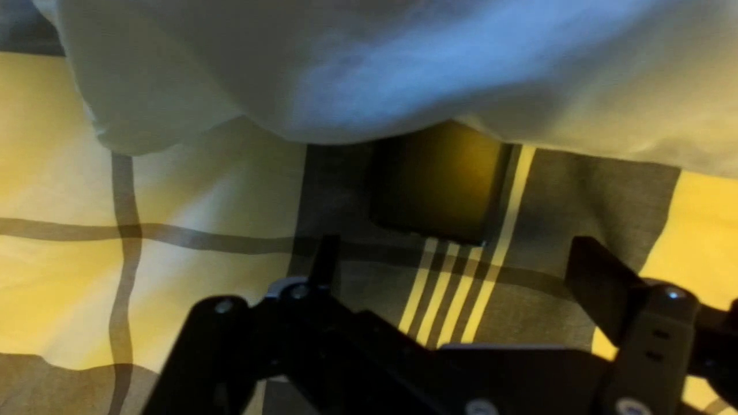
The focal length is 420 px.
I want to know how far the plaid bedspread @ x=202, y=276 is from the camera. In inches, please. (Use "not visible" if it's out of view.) 7.9
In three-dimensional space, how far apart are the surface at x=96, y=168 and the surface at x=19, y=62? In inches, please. 1.8
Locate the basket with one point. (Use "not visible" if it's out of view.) not visible
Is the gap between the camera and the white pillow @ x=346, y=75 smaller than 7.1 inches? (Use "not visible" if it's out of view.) Yes.
